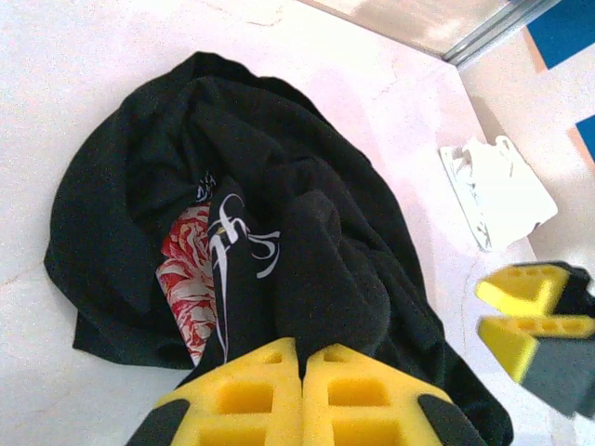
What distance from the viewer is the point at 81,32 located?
0.923 ft

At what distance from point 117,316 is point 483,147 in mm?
549

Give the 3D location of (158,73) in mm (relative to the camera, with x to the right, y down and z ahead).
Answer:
(-119, -127, 310)

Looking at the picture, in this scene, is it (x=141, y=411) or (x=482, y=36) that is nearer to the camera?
(x=141, y=411)

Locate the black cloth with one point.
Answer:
[326, 269]

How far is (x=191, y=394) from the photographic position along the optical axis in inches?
2.57

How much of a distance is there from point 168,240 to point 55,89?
144 mm

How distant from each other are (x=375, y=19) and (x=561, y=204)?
466 millimetres

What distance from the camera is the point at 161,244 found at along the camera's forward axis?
8.68 inches

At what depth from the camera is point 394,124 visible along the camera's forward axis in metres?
0.52

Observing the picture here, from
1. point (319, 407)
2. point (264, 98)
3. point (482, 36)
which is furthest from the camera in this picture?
point (482, 36)

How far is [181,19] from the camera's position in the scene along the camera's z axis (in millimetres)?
346

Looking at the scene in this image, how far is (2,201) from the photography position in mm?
215

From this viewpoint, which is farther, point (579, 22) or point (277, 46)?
point (579, 22)

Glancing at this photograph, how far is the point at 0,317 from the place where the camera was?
7.73 inches

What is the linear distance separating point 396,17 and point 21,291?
0.63 m

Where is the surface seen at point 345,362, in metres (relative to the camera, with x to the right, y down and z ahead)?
(0.010, 0.030, 0.077)

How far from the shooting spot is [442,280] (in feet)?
1.49
